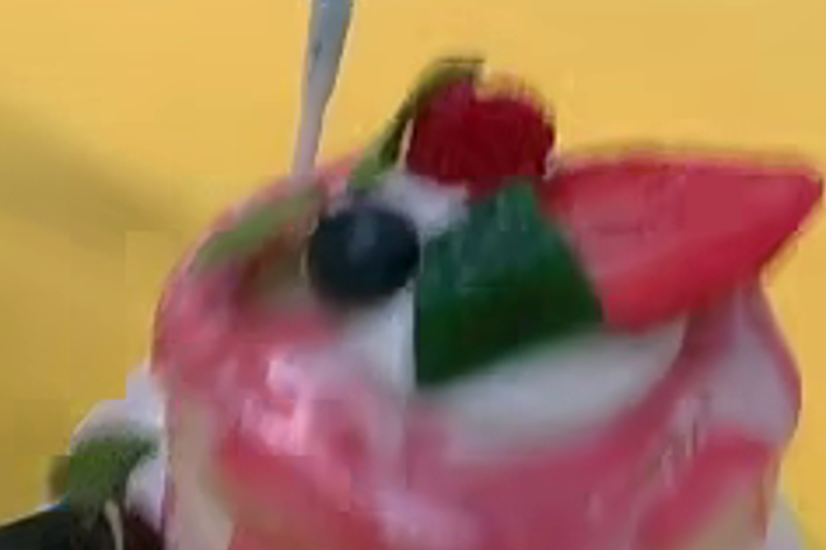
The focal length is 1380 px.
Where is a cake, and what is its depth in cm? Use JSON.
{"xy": [481, 383], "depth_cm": 16.4}
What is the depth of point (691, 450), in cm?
17.0
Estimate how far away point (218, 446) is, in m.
0.172
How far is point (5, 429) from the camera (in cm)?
24.7
